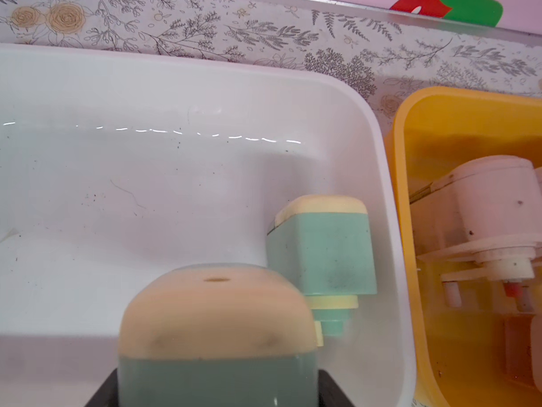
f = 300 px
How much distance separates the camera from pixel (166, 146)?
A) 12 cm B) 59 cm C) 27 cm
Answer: C) 27 cm
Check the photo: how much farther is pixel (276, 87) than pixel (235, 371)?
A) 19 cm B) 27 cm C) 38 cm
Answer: A) 19 cm
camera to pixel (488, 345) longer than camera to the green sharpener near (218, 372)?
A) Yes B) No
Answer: A) Yes
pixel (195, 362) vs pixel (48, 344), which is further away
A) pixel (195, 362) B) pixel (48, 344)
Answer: B) pixel (48, 344)
